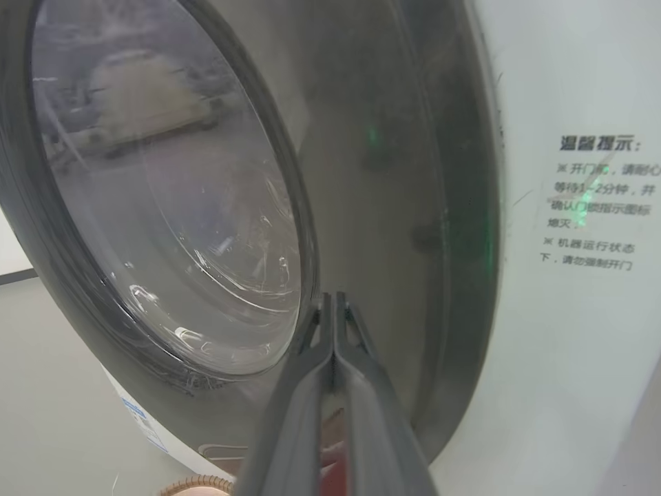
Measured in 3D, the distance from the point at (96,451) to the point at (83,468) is 3.7 centimeters.
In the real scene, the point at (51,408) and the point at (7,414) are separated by 10.0 centimeters, point to point.
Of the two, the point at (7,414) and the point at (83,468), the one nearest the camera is the point at (83,468).
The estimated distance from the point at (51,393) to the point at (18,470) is 20.5 centimeters.
